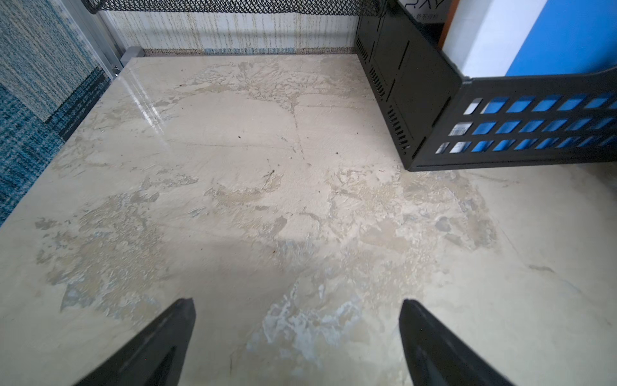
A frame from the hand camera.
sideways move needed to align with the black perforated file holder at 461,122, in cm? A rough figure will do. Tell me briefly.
From here, 13cm right.
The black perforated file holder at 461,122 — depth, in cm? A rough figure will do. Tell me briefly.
17cm.
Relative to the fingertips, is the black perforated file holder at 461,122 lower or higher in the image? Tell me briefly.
The black perforated file holder at 461,122 is higher in the image.
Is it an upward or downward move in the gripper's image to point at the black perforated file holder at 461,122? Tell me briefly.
Needs to go up.
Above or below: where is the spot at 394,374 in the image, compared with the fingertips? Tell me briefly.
In the image, the spot at 394,374 is below the fingertips.
